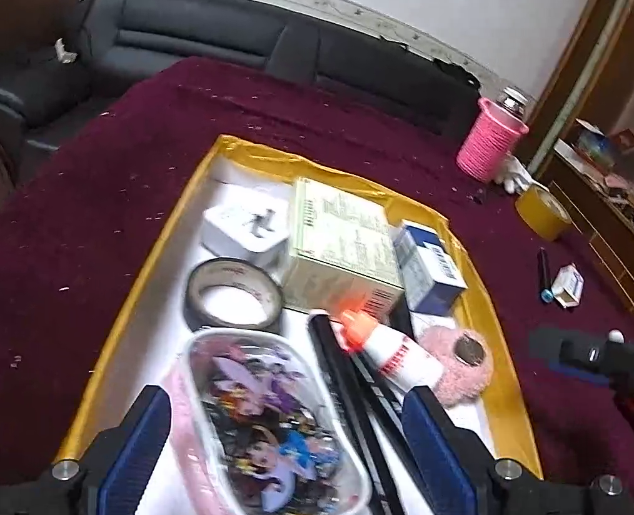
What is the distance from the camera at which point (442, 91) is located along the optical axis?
5.099ft

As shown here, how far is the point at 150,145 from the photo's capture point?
1.101 ft

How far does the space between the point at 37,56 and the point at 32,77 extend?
0.230 metres

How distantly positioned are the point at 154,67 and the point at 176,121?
1.098m

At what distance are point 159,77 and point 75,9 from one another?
48.02 inches

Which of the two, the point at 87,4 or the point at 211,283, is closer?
the point at 211,283

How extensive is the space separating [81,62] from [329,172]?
141.8 cm

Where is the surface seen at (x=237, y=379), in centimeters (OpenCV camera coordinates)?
(-3.3, 5.0, 15.2)

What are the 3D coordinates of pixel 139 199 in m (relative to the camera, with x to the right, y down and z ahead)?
(-0.135, -0.047, 0.270)

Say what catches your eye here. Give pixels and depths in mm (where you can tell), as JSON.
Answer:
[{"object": "tape roll", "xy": [232, 294], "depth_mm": 228}, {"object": "blue box", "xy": [429, 261], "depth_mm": 287}, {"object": "pink pouch", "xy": [270, 430], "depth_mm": 139}, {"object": "white charger", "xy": [241, 230], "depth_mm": 242}, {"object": "pink cup", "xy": [488, 146], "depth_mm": 623}, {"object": "yellow-rimmed tray", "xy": [139, 305]}]

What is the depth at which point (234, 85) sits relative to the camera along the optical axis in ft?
1.859

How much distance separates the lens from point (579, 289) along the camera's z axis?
462 millimetres

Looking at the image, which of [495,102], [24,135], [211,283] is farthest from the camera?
[24,135]

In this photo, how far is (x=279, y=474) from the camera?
0.126m

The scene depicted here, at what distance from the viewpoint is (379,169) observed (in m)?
0.500

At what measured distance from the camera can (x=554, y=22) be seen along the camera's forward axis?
1450 millimetres

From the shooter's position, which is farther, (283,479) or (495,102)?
(495,102)

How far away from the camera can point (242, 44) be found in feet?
4.296
